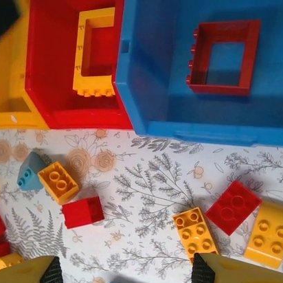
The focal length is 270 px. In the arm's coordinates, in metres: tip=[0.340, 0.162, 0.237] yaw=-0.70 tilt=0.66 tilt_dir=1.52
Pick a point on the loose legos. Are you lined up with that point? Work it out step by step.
Loose legos: at (84, 211)
Spot straight below the gripper: (207, 211)
Offset right in the picture ≈ -0.144 m
Offset up in the picture ≈ -0.003 m
Picture right, in the arm's axes = (cos(yaw), sin(yaw)) = (cos(-0.70), sin(-0.70)) = (0.765, -0.644)
Picture up, in the arm's axes = (-sin(yaw), cos(yaw)) = (0.644, 0.765)
Move = offset right × picture right + offset up × picture up = -0.144 × (0.765, -0.644) + (-0.003) × (0.644, 0.765) = (-0.112, 0.090) m
New position = tip + move = (0.340, 0.162) + (-0.112, 0.090) = (0.228, 0.252) m
Distance to move = √((-0.112)² + 0.090²) = 0.144 m
Lined up (within 0.02 m)? 0.144 ≥ 0.02, so no
